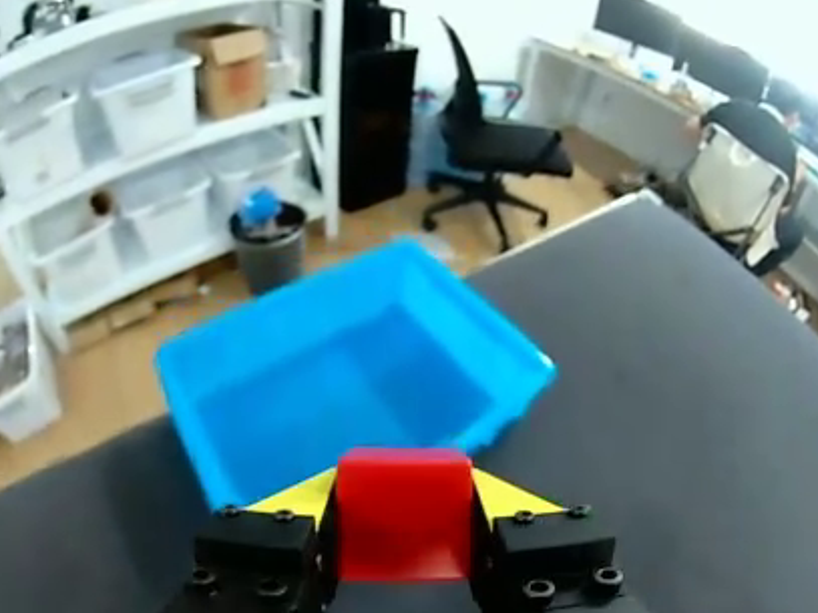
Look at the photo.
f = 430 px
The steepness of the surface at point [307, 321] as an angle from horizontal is 85°.
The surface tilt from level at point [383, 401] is 1°.
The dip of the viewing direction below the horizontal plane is 45°.
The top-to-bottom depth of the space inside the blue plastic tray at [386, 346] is 0.069 m.
